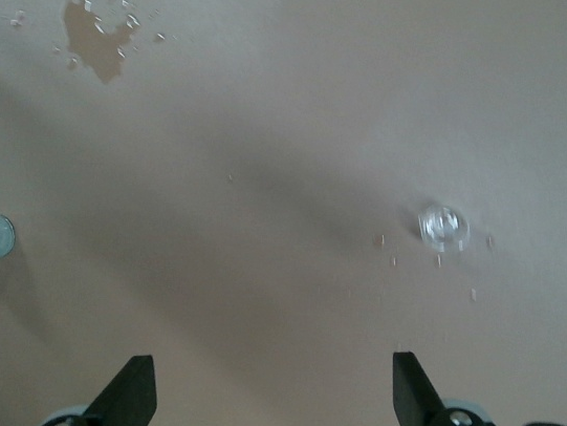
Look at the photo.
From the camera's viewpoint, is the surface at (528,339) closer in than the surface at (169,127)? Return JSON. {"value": true}
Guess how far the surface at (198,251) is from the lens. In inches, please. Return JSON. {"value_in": 23.2}
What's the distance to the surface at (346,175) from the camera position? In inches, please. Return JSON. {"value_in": 20.2}
